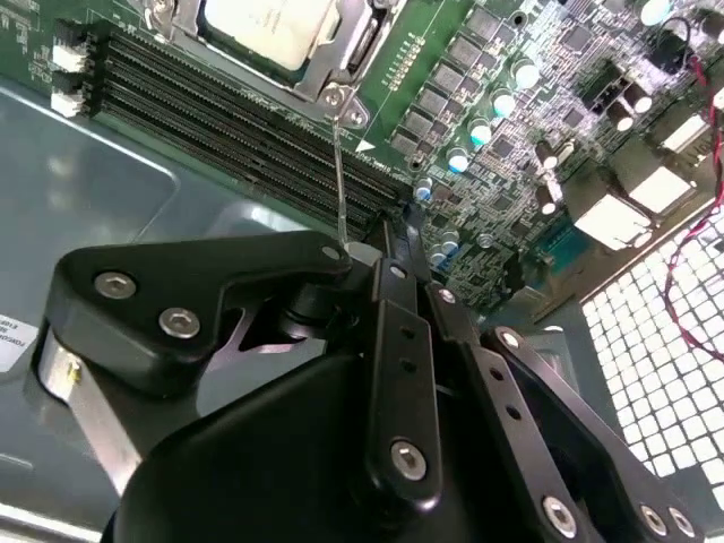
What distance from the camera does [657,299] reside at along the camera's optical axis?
0.516 ft

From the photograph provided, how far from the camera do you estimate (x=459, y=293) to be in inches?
9.66

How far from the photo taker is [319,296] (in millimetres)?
110

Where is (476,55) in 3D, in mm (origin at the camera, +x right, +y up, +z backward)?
(42, 76, -159)

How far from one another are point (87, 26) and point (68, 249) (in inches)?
3.33

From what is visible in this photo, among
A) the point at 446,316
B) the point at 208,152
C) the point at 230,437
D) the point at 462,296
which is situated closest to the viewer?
the point at 230,437

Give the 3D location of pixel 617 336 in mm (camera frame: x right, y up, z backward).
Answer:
(96, -26, -166)

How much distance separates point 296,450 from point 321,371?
19mm

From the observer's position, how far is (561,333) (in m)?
0.191

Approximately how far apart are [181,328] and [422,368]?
0.144 ft

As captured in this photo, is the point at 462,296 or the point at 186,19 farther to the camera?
the point at 462,296

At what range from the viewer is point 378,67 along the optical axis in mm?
173

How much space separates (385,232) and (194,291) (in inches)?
3.15

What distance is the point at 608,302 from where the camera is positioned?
0.178 meters

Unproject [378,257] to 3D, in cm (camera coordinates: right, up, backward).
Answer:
(0.5, 0.3, -13.4)

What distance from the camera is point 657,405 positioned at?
141mm

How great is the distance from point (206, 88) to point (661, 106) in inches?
7.07

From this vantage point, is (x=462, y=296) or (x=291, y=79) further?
(x=462, y=296)

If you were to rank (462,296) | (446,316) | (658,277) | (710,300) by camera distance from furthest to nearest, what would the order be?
(462,296) > (658,277) > (710,300) > (446,316)

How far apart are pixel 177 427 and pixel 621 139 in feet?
0.620

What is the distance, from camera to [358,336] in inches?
3.94

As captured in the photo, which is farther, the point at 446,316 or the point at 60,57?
the point at 60,57

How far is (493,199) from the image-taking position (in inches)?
8.05
